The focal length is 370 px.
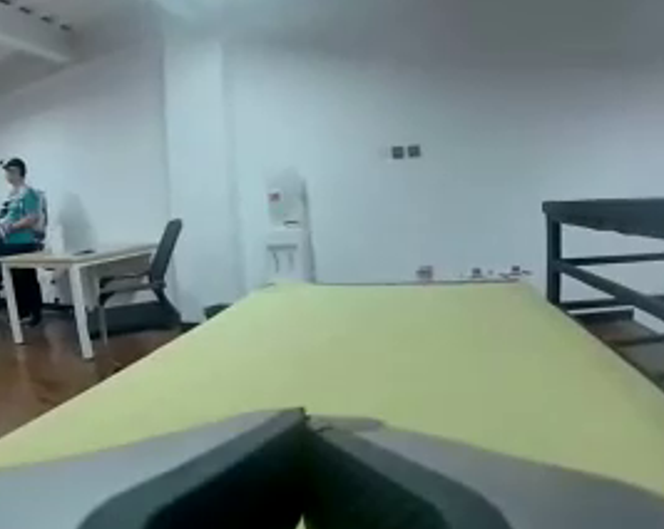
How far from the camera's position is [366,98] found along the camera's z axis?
255.4 centimetres

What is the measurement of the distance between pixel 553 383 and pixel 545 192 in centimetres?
237.2

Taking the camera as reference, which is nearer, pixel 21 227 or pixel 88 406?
pixel 88 406

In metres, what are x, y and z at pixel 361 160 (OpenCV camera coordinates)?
(0.222, -0.754, 2.646)

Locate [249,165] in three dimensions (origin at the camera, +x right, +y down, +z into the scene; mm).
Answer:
(-629, -763, 2768)

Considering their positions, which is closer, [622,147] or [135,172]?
[622,147]

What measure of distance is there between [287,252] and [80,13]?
3013mm

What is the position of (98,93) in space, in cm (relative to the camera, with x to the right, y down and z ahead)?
(-220.8, -159.9, 293.6)

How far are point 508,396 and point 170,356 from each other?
52.5 cm

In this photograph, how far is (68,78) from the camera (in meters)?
2.96

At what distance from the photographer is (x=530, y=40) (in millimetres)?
2231

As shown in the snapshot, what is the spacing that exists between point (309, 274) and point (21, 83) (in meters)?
3.87

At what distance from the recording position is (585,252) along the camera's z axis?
2.40m

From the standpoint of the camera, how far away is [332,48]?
2.52 meters

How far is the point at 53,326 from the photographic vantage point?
291.5 cm

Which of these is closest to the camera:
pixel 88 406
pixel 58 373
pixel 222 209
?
pixel 88 406

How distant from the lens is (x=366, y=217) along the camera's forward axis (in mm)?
2707

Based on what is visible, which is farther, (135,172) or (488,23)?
(135,172)

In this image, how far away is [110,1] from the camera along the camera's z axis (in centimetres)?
252.7

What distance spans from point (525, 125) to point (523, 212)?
60.6cm

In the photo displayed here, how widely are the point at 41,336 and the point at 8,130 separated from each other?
8.161 ft

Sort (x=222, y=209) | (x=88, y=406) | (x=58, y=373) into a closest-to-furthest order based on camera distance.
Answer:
(x=88, y=406)
(x=58, y=373)
(x=222, y=209)

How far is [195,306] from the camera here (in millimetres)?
2878
